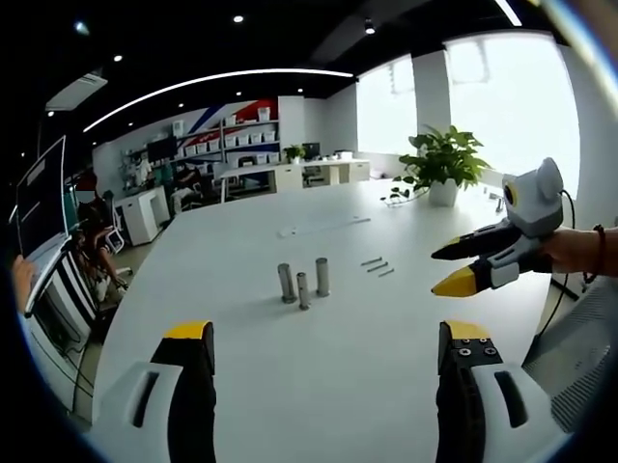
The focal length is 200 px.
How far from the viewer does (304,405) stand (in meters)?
0.159

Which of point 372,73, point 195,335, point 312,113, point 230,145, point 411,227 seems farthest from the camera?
point 312,113

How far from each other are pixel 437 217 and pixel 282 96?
5.609 m

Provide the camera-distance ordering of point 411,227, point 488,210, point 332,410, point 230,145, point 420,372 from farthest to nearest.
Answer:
point 230,145 → point 488,210 → point 411,227 → point 420,372 → point 332,410

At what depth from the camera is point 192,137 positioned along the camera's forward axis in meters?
4.013

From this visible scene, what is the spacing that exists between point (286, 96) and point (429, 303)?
595.7cm

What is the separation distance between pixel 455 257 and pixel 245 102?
5.921m

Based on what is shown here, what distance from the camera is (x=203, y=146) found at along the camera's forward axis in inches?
162.55

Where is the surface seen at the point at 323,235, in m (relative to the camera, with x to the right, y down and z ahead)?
(0.004, 0.002, 0.552)

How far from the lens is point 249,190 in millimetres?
4460

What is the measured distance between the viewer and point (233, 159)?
14.919ft

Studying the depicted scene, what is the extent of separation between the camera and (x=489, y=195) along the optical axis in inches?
39.28

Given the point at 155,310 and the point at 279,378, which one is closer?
the point at 279,378

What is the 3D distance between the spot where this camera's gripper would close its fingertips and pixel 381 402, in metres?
0.138

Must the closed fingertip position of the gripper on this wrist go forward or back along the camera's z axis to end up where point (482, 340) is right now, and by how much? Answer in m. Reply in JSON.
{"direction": "back", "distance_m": 0.049}

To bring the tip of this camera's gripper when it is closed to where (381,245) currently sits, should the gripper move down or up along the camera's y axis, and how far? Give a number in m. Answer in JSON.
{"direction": "up", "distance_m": 0.034}

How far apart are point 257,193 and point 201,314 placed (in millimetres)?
4406

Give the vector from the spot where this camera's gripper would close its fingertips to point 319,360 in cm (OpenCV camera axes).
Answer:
(-0.6, 9.4, 10.1)

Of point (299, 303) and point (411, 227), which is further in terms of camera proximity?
point (411, 227)

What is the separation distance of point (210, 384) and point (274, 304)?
0.259 meters

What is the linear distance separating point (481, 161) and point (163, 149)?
421.3 centimetres

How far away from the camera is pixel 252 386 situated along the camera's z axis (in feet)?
0.583

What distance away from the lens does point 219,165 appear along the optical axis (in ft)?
14.169

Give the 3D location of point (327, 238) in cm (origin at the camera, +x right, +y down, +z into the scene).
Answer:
(1.7, 0.9, 53.0)

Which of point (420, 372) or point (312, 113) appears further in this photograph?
point (312, 113)

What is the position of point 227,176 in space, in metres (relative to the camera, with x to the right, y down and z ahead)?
(-1.426, -0.899, 2.786)

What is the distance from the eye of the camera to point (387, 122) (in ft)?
10.889
